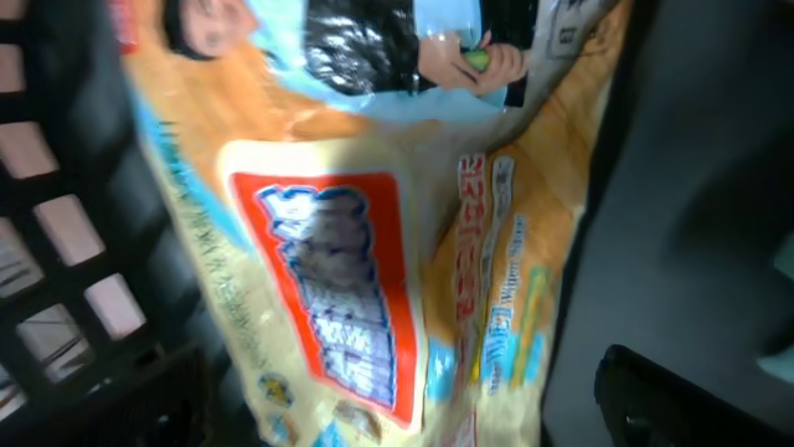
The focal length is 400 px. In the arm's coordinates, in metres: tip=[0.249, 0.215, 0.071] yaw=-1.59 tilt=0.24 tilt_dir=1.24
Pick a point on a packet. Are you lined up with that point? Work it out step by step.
Packet: pixel (361, 250)
Where the gripper would land: (409, 329)
Error right in the picture ≈ -0.011 m
Error up in the picture ≈ 0.025 m
Picture right, in the arm's axes = (cos(yaw), sin(yaw)) = (cos(-1.59), sin(-1.59)) = (-0.019, -1.000)
Picture up, in the arm's axes = (-sin(yaw), cos(yaw)) = (1.000, -0.019)
Move = error right · picture right + error up · picture up = -0.011 · (-0.019, -1.000) + 0.025 · (1.000, -0.019) = (0.025, 0.011) m
Target = tip + move = (0.249, 0.215) + (0.025, 0.011) = (0.274, 0.226) m
Length of the move = √(0.025² + 0.011²) = 0.027 m
Lined up (within 0.02 m)? 0.027 ≥ 0.02, so no
